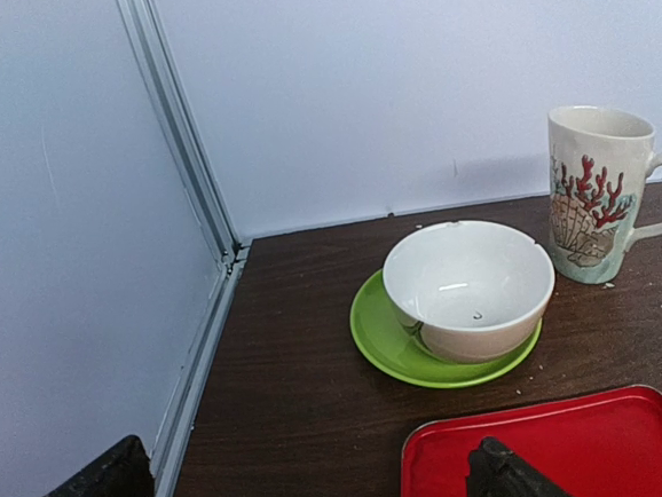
**Question:** If the gripper were moved 1 inch forward, would its fingertips pass beyond the glossy red tray located at (597, 442)?
a. No b. Yes
**Answer:** a.

**Question:** In comparison to the glossy red tray located at (597, 442), how is the white bowl located at (470, 284) placed relative to the camera: farther or closer?
a. closer b. farther
**Answer:** b.

**Question:** Which is it for the green saucer located at (395, 353) to reach the glossy red tray located at (597, 442): farther from the camera, or closer to it?
a. closer b. farther
**Answer:** a.

**Question:** Going by the picture alone, is the mug up or down from the green saucer located at (395, 353)? Select one.
a. down b. up
**Answer:** b.

**Question:** Which way does the glossy red tray located at (597, 442) have to go in the picture to reach the green saucer located at (395, 353)? Up or down?
a. up b. down
**Answer:** a.

**Question:** To place the glossy red tray located at (597, 442) at the white bowl located at (470, 284), which direction across the image would it travel, left or right?
a. right b. left
**Answer:** b.

